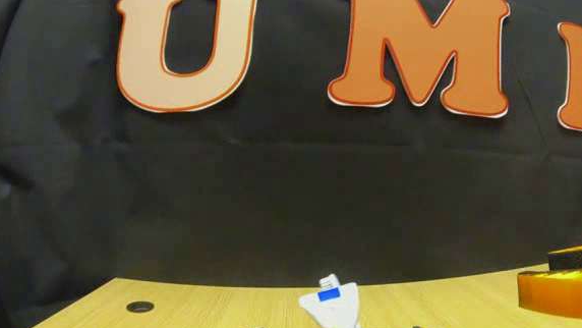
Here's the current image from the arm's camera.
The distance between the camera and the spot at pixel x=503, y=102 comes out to 57 centimeters.
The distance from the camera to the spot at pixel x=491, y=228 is 61 centimeters.
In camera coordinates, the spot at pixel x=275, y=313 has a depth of 53 centimeters.
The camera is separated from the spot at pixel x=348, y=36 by 56 centimeters.
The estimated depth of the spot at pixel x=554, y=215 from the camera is 59 centimeters.
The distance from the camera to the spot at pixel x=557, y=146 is 58 centimeters.
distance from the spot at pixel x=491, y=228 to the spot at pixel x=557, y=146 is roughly 29 centimeters
